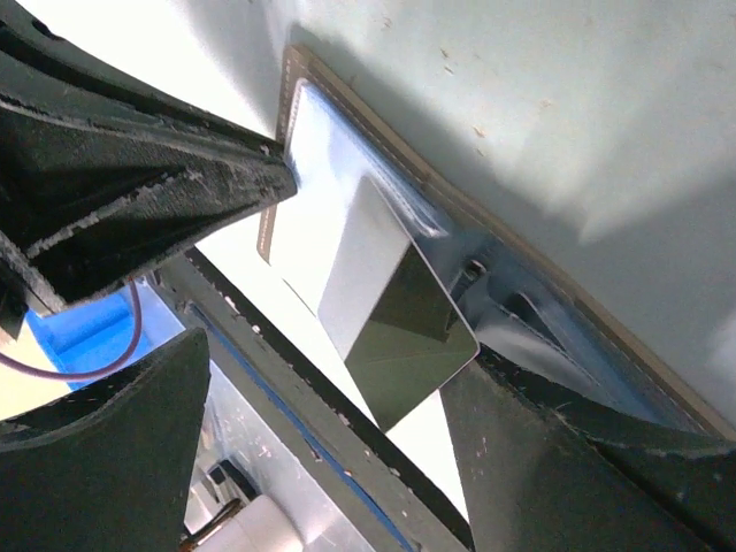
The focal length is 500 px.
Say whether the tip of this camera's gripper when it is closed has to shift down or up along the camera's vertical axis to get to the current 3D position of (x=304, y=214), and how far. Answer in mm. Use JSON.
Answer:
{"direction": "up", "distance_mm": 39}

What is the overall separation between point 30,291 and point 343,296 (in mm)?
95

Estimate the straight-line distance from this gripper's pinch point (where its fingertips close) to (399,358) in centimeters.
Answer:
2.4

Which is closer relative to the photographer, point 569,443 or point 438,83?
point 569,443

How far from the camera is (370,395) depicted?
0.174 metres

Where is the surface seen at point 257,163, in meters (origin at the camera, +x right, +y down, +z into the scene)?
(-0.033, -0.034, 0.146)

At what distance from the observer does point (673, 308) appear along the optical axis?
0.329 ft

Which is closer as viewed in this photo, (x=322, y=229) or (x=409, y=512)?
(x=322, y=229)

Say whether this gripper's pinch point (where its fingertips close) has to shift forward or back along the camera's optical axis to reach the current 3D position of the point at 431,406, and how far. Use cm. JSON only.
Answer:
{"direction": "forward", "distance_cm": 3.8}

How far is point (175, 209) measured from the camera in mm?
147

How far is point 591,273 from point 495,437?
4.0cm

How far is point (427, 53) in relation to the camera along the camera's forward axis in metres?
0.110

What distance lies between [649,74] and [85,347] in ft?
2.178

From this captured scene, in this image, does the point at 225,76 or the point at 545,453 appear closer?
the point at 545,453

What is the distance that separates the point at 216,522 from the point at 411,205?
0.545 metres

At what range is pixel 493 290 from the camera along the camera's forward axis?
0.121m

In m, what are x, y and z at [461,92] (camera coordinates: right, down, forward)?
(0.020, -0.040, 0.109)

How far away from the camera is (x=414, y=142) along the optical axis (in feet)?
0.414

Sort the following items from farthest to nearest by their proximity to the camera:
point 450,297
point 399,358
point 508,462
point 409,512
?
point 409,512, point 399,358, point 450,297, point 508,462

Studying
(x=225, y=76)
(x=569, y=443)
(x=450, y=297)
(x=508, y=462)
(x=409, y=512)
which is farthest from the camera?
(x=409, y=512)

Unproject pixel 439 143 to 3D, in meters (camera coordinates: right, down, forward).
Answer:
(0.017, -0.032, 0.120)

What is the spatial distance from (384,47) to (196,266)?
0.237 meters

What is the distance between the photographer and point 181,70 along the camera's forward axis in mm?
198

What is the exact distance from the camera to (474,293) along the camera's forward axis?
12.4 centimetres

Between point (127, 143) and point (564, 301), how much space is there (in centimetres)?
11.7

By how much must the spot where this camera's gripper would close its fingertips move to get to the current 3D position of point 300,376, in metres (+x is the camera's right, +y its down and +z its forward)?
(-0.024, 0.038, 0.125)

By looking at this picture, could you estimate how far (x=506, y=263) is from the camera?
118 millimetres
